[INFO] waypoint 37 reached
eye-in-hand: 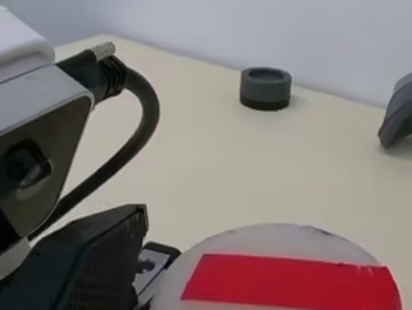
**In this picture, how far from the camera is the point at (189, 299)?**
~9.5 centimetres

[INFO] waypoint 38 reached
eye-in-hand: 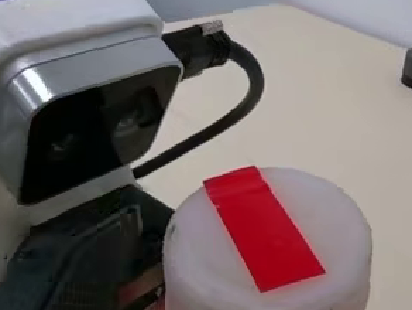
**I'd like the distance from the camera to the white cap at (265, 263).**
~9.6 centimetres

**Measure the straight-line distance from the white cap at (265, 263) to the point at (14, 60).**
~6.9 centimetres

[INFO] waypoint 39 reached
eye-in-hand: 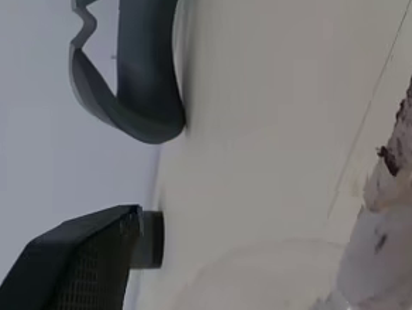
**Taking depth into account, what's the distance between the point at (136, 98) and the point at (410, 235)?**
~37.4 centimetres

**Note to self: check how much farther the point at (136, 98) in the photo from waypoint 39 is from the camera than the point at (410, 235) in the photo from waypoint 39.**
~35.9 centimetres

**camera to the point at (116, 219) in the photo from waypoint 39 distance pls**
~9.1 centimetres

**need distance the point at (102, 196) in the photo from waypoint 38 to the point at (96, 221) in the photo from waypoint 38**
~7.8 centimetres

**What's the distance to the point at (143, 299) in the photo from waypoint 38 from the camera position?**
~14.2 centimetres

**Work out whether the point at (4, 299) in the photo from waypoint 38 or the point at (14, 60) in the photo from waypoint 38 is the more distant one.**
The point at (14, 60) in the photo from waypoint 38

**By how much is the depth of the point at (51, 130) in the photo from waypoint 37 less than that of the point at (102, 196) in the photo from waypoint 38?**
5.4 centimetres

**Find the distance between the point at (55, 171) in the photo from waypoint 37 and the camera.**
~12.3 centimetres

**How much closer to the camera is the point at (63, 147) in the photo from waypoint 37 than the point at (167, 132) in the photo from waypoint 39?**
33.2 centimetres

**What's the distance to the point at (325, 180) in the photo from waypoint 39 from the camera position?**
~21.5 centimetres

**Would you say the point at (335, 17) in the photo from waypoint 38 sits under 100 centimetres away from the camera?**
Yes

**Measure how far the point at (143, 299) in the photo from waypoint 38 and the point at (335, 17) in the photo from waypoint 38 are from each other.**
~77.2 centimetres

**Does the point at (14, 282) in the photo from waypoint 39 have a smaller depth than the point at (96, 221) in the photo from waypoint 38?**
Yes

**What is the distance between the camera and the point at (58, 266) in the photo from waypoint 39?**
~7.1 centimetres

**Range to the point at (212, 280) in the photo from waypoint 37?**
~9.9 centimetres

